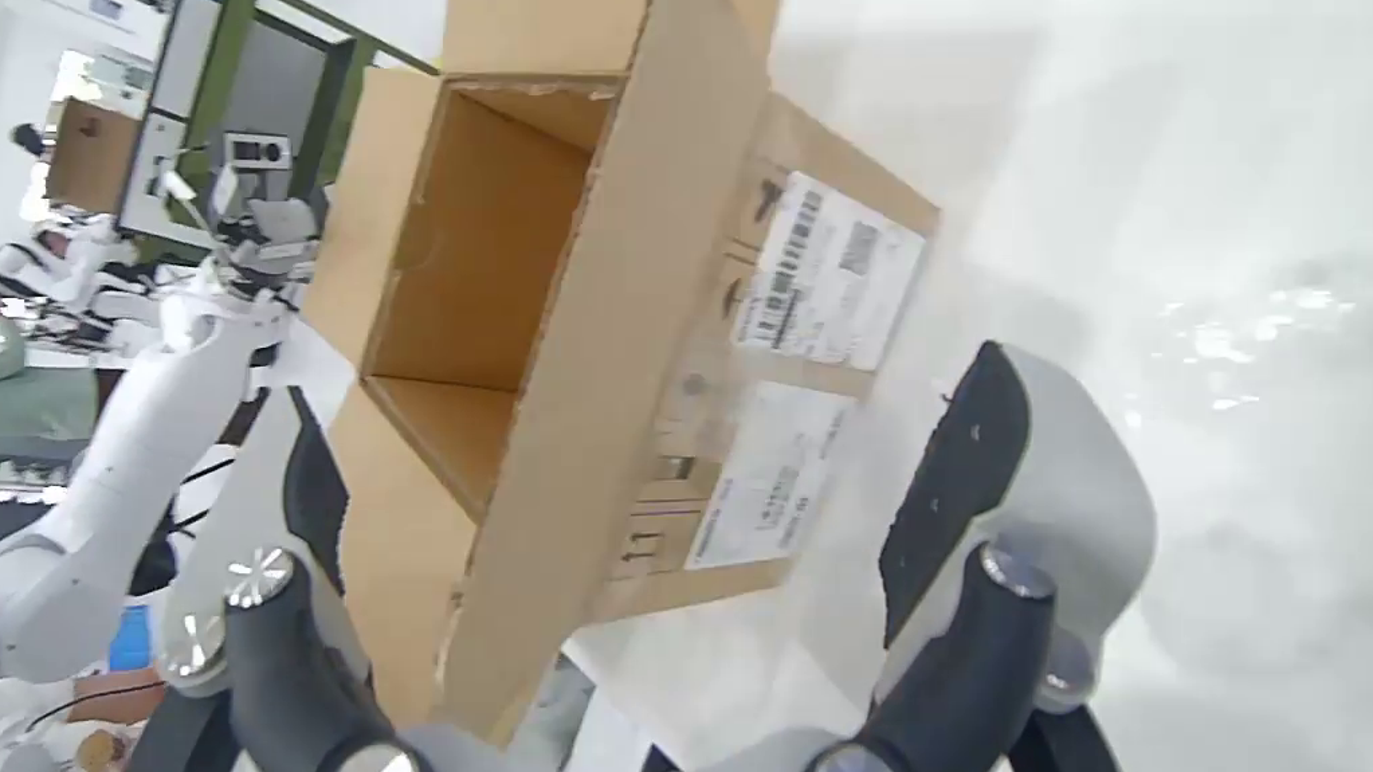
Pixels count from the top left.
### From end to end, how long is the cardboard box seen at x=93, y=145? Round it.
28 cm, roughly.

### Width across the cardboard box seen at x=93, y=145, please. Round it.
I'd put it at 20 cm.

